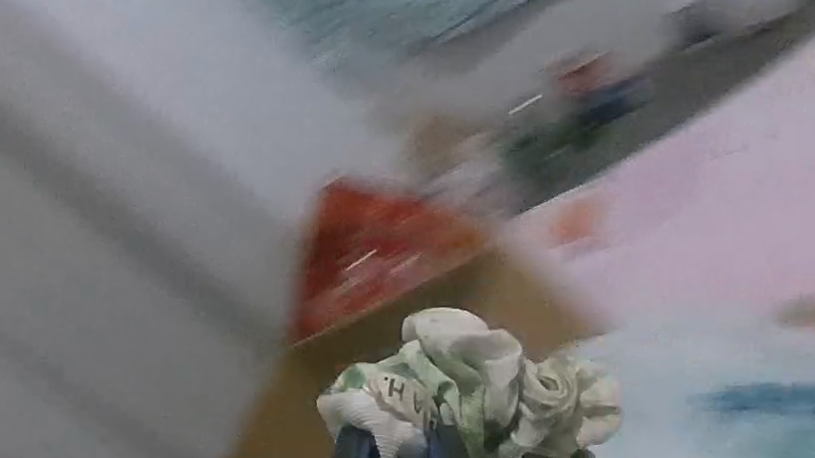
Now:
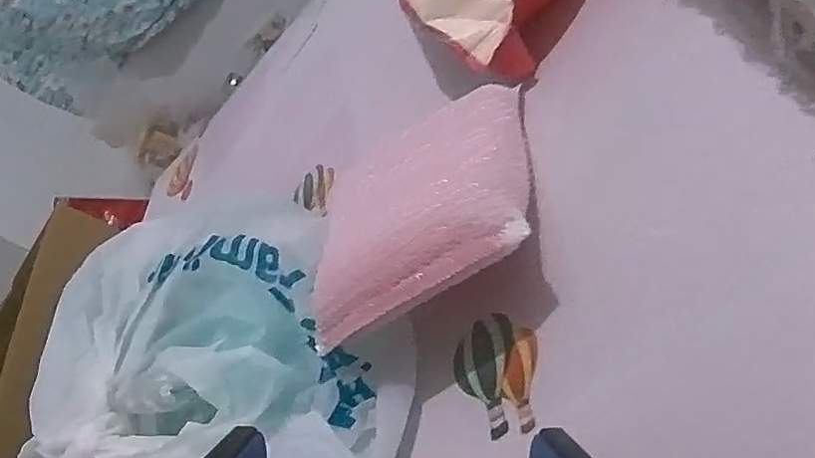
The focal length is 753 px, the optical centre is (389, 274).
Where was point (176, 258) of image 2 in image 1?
[752, 389]
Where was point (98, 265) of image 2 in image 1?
[619, 356]
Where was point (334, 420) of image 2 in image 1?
out of view
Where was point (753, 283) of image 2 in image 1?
out of view
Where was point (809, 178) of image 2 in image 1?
out of view
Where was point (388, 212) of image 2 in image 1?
out of view
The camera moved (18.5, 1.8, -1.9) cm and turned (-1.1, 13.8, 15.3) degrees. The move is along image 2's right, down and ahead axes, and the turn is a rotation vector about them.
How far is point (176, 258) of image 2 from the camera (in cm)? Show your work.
Match in image 1: (752, 389)
Lens distortion: too large to triangulate
Depth by eye ≈ 33.7 cm
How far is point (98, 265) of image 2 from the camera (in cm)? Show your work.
Match in image 1: (619, 356)
Lens distortion: too large to triangulate
Depth by eye ≈ 37.9 cm
